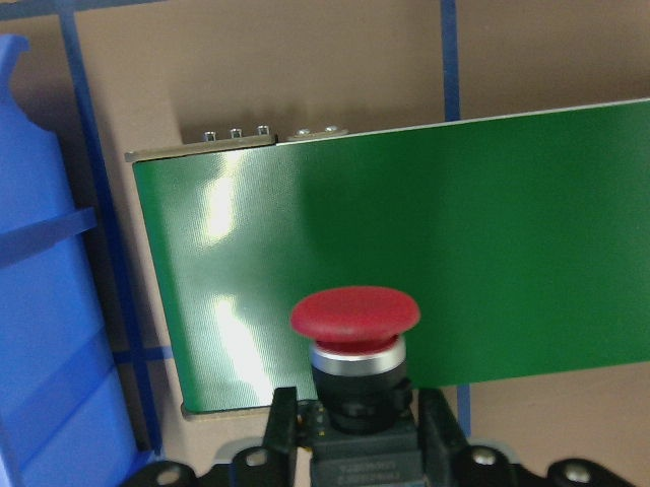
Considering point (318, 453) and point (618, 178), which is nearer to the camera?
point (318, 453)

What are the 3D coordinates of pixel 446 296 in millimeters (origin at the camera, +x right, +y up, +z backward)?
(62, -29, -251)

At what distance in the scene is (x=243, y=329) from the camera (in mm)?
253

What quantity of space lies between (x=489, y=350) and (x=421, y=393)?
0.121m

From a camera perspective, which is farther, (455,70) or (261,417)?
(261,417)

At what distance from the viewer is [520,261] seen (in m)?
0.248

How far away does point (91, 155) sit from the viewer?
0.987 feet

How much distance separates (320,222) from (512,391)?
0.681ft

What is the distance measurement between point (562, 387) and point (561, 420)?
2.8 centimetres

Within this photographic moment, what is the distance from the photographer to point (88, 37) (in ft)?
0.930

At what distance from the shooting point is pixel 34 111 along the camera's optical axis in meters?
0.293

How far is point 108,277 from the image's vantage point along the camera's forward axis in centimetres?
32.0

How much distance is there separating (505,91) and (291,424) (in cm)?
24.8

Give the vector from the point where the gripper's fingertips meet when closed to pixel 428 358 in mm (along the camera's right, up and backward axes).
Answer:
(42, -5, -98)

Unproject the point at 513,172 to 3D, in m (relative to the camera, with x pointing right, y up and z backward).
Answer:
(0.093, 0.035, -0.238)

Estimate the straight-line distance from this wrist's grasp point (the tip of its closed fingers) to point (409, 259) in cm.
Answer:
10.4

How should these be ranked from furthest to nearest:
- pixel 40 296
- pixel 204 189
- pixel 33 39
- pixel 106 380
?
pixel 106 380 > pixel 33 39 > pixel 40 296 > pixel 204 189

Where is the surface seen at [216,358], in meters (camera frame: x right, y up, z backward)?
(-0.062, -0.064, -0.257)

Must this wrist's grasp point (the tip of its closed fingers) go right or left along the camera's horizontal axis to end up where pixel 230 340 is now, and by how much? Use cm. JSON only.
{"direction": "left", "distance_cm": 6.6}

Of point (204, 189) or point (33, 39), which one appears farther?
point (33, 39)

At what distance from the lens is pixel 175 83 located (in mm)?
290

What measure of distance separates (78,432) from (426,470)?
23.2cm

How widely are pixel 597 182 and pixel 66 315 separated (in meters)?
0.308

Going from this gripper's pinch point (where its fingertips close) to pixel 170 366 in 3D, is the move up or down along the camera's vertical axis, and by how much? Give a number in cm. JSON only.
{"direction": "down", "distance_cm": 3.0}

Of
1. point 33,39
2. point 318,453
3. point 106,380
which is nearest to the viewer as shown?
point 318,453

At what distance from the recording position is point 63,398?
0.888ft

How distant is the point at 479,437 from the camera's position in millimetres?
350
